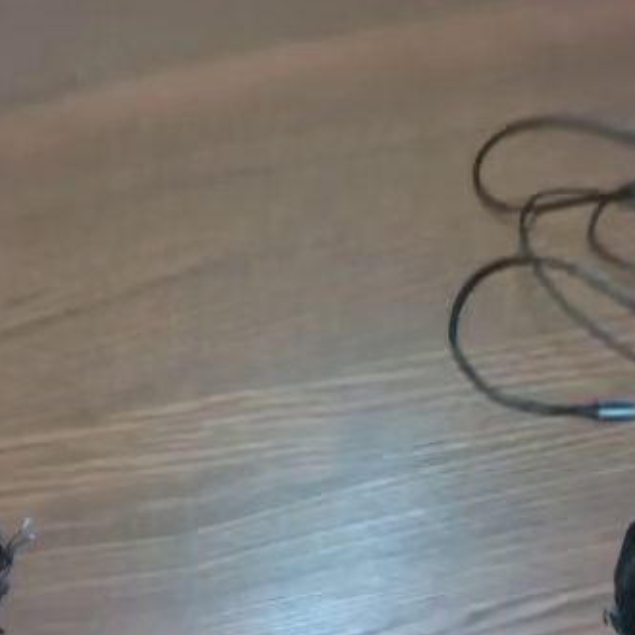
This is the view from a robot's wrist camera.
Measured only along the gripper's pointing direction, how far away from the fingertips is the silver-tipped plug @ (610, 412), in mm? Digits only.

271

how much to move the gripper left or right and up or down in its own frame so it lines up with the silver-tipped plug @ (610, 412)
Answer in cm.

right: 18.9; down: 14.9

